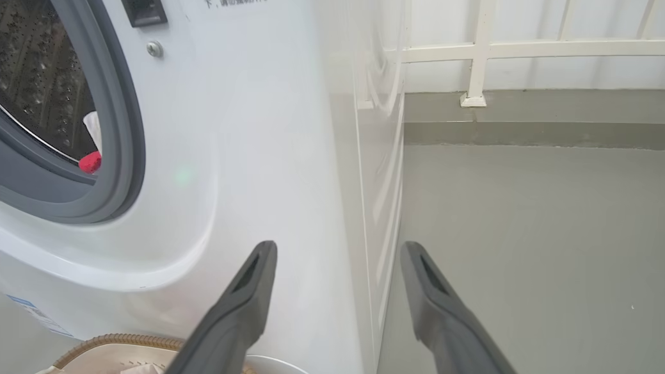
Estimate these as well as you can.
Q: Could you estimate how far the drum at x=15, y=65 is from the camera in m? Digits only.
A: 0.472
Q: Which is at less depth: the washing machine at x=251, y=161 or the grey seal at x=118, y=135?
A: washing machine
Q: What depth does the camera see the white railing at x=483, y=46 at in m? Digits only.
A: 0.954
